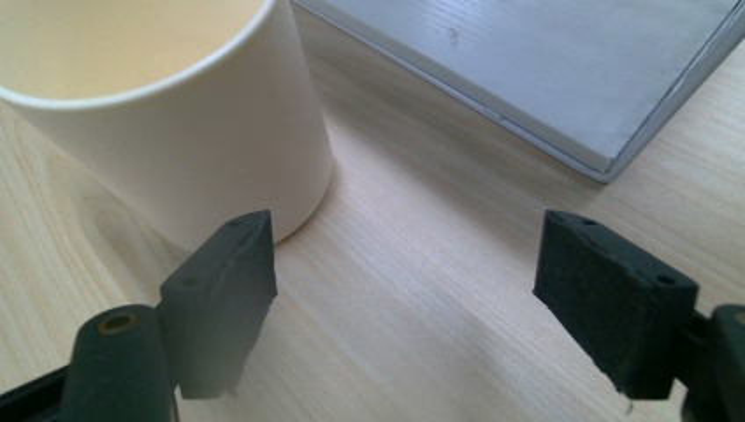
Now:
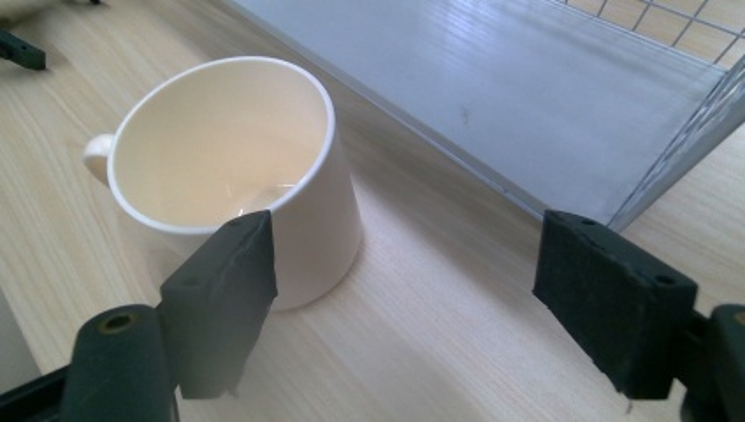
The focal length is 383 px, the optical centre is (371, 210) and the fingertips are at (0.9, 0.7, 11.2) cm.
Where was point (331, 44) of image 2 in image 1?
out of view
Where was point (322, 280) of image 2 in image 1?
[283, 221]
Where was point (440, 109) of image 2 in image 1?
[423, 31]
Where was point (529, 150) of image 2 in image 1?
[530, 70]
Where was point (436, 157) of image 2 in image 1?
[421, 87]
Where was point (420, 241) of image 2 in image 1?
[403, 177]
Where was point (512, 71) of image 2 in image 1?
out of view
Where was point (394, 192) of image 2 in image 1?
[372, 125]
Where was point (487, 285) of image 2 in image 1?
[483, 223]
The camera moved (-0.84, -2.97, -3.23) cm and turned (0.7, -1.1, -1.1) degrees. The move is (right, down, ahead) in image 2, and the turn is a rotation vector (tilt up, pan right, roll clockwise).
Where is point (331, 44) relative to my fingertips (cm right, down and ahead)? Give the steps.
Same point in image 1: out of view, so can't triangulate
Depth ≈ 27.3 cm
Right of the camera = (x - centre x) · depth / focal length = (331 - 371) · 27.3 / 383 = -2.9 cm
Down from the camera = (y - centre y) · depth / focal length = (44 - 210) · 27.3 / 383 = -11.8 cm
From the fingertips = (right, down, depth) - fingertips = (-2.9, -11.8, 27.3) - (0.9, 0.7, 11.2) = (-3.8, -12.5, 16.1) cm
Between the fingers? no
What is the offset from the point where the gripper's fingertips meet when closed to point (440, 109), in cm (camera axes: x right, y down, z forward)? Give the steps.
Same point in image 1: (423, 31)
Lens distortion: small
Without the rotation = (423, 31) rotated by (-0.7, 1.1, 1.1) degrees = (434, 37)
Shift in y = 37 - 109 = -72 px
Pixels from centre = 37 - 210 = -173 px
Depth = (focal length · move down - pixels from centre · move ahead) / shift = (383 · (-2.97) - (-173) · (-3.23)) / (-72) = (-1137.51 - 558.79) / (-72) = -1696.3 / (-72) = 23.6 cm
Right of the camera = (x - centre x) · depth / focal length = (440 - 371) · 23.6 / 383 = 4.3 cm
Down from the camera = (y - centre y) · depth / focal length = (109 - 210) · 23.6 / 383 = -6.2 cm
From the fingertips = (right, down, depth) - fingertips = (4.3, -6.2, 23.6) - (0.9, 0.7, 11.2) = (3.4, -6.9, 12.4) cm
Between the fingers? no
